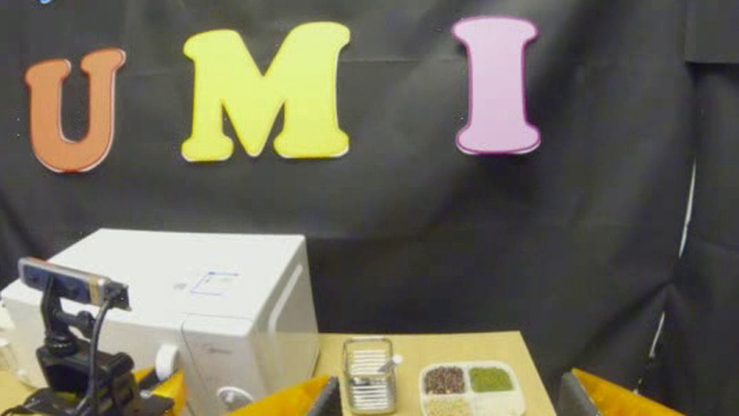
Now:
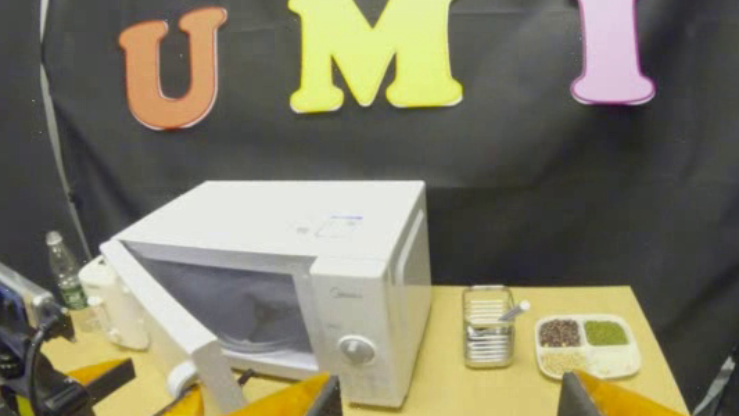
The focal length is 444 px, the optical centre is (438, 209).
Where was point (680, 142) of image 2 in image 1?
[569, 187]
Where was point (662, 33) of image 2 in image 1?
[551, 79]
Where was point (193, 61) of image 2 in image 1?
[92, 104]
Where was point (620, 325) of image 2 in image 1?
[505, 371]
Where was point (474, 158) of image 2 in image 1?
[360, 209]
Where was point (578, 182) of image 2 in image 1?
[463, 230]
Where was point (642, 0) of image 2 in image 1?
[532, 46]
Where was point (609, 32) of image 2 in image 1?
[496, 80]
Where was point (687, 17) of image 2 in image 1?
[578, 61]
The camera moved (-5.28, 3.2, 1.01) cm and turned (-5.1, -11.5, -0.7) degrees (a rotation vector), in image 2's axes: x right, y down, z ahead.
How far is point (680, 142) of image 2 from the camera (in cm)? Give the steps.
Match in image 1: (569, 187)
Lens distortion: too large to triangulate
Depth ≈ 77.6 cm
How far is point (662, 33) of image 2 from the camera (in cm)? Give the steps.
Match in image 1: (551, 79)
Lens distortion: too large to triangulate
Depth ≈ 70.7 cm
